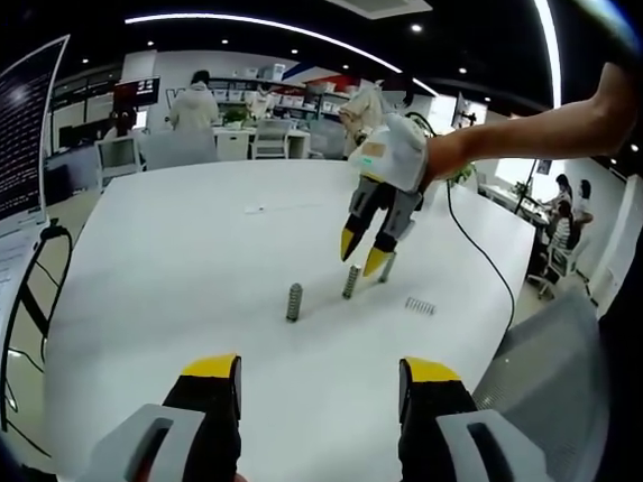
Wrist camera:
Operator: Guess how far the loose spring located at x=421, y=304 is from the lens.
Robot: Somewhere near 36.7cm.
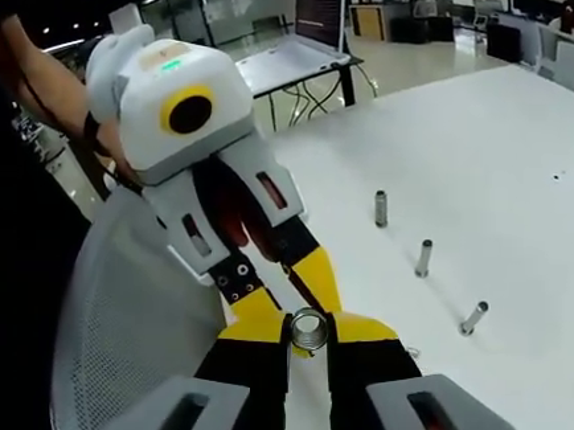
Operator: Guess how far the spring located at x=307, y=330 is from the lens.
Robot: Somewhere near 12.4cm.
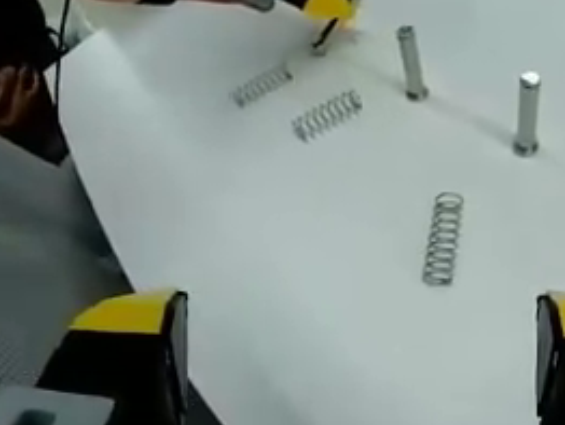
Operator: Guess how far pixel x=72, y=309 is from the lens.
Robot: Somewhere near 31.1cm.
